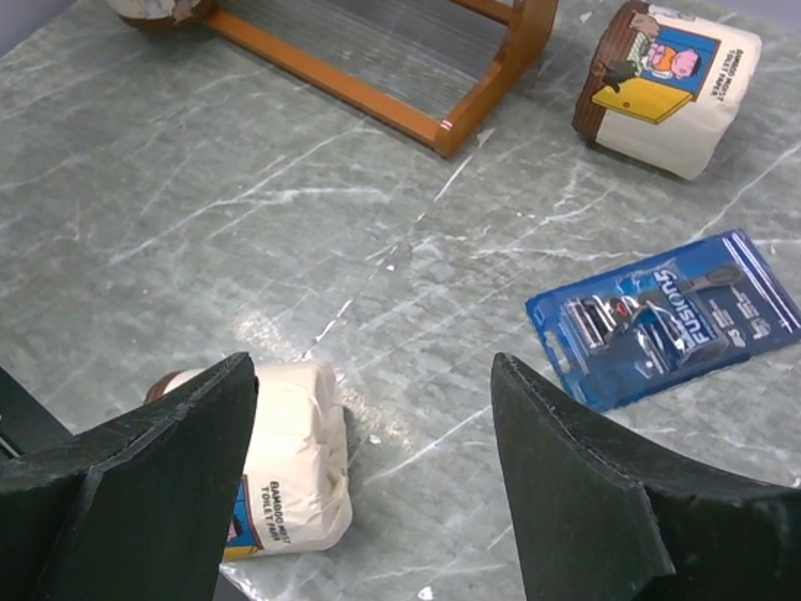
**which way to slide the blue packet at pixel (629, 332) so it lines up with the gripper, left or right in the photo?**
left

**OK, so which way does the end cream-and-brown-wrapped roll at pixel (670, 73) need to be slid to line up with the gripper, left or right in this view?**
left

**Which way, up or down in the image, would the blue packet at pixel (629, 332) have to slide to end up at the end cream-and-brown-wrapped roll at pixel (670, 73)?**
up

